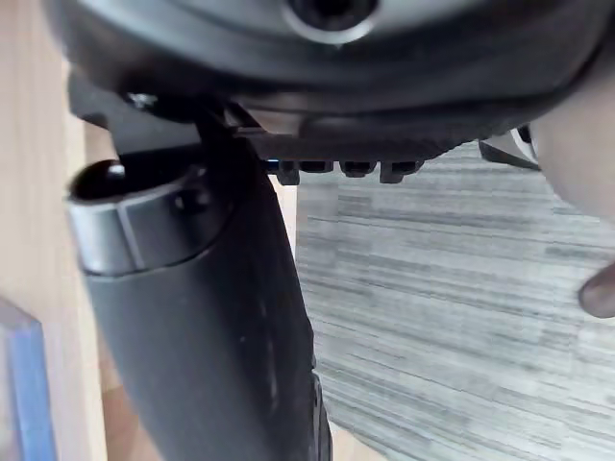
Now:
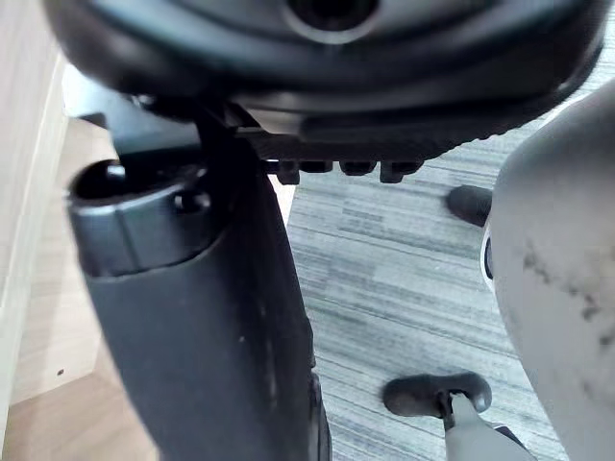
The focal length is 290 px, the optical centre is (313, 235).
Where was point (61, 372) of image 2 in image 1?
hidden
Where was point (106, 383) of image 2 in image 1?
hidden
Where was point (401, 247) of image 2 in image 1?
[393, 222]
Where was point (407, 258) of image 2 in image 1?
[400, 232]
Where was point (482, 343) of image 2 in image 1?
[478, 301]
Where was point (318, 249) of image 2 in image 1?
[324, 235]
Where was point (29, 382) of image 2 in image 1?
hidden
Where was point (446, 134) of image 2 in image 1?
on the gripper
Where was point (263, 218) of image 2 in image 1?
on the gripper
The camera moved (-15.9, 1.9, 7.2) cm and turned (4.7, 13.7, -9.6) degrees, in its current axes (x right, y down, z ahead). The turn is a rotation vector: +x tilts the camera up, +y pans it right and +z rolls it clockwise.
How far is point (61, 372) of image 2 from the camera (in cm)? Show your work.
In image 1: hidden, so can't triangulate
Depth by eye ≈ 58.1 cm
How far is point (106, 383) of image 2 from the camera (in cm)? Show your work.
In image 1: hidden, so can't triangulate
Depth by eye ≈ 61.4 cm
